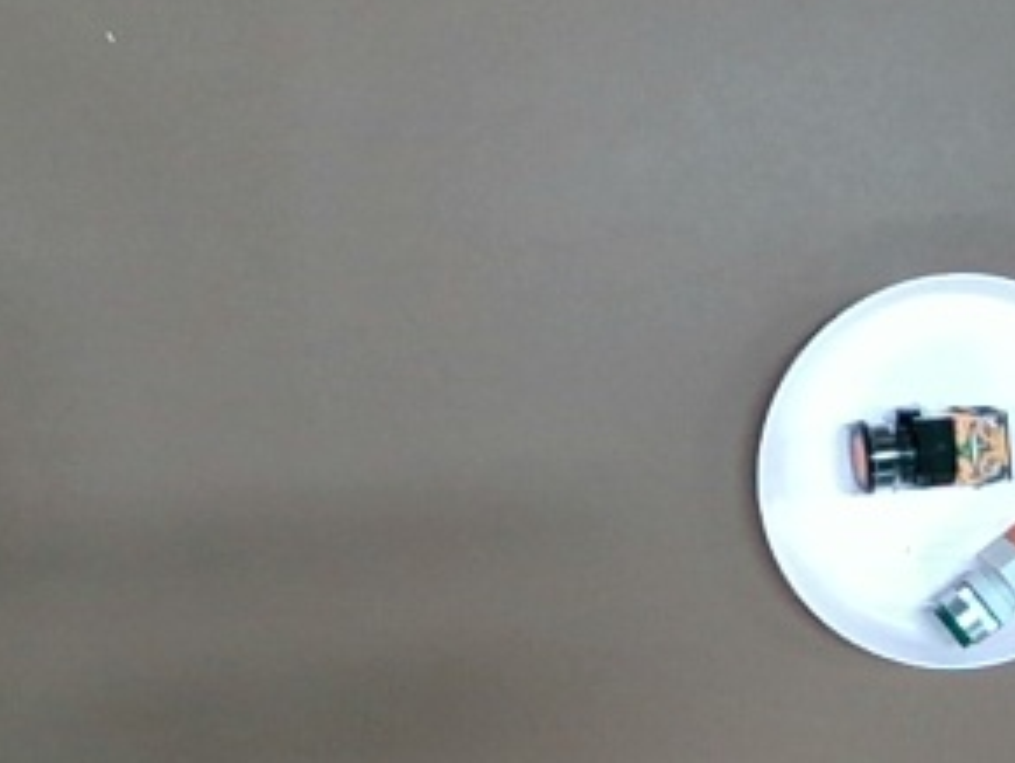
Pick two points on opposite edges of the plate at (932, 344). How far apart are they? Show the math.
Real span ~ 18.3 cm
Opposite edges: (957, 274), (957, 666)
Apparent span = 666 - 274 = 392 px
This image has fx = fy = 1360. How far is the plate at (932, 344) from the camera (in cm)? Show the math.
Distance from the camera = focal length * real span / apparent span = 1360 * 18.3 / 392 = 63.5 cm
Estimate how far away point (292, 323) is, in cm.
64.3
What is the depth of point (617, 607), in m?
0.655
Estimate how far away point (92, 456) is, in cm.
65.2
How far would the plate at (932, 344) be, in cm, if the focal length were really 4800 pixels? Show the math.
Distance from the camera = focal length * real span / apparent span = 4800 * 18.3 / 392 = 224.1 cm
